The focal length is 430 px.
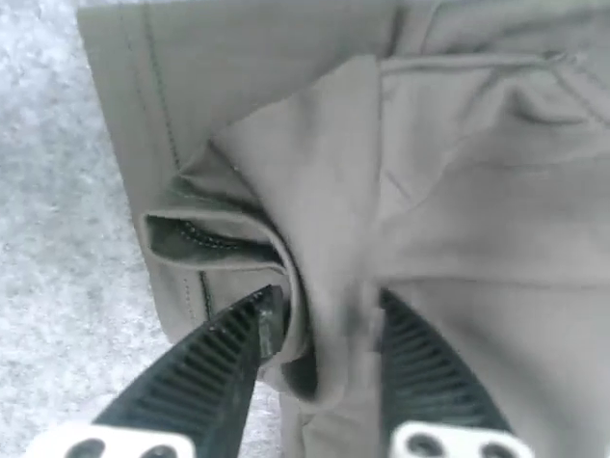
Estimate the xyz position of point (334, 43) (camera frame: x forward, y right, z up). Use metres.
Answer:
(0.125, 0.009, 0.053)

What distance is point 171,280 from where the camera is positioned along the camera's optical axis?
0.16 meters

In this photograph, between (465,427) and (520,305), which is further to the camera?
(520,305)

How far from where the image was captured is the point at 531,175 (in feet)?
0.46

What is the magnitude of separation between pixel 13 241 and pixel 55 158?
3.7cm

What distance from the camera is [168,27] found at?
0.12m

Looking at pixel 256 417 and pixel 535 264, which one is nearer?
pixel 535 264

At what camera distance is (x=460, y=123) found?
132 millimetres

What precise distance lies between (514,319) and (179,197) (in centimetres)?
12.4

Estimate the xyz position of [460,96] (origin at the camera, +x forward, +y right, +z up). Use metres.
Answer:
(0.129, 0.046, 0.039)

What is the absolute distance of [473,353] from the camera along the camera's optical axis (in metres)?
0.16

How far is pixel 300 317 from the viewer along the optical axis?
0.14m

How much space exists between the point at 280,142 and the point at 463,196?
63 mm

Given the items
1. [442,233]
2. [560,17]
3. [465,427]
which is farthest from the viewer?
[442,233]

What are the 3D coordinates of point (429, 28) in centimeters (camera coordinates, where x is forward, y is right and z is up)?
(12.2, 3.5, 5.6)

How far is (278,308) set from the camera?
0.13 metres

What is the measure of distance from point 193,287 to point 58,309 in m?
0.06

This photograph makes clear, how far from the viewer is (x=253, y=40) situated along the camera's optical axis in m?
0.13

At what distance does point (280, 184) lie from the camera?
129 millimetres

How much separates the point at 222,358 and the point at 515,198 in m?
0.11

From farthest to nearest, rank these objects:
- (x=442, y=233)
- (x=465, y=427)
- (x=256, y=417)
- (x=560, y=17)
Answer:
(x=256, y=417), (x=442, y=233), (x=560, y=17), (x=465, y=427)

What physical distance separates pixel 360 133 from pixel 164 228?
6.8 cm

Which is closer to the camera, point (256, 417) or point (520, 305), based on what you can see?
point (520, 305)
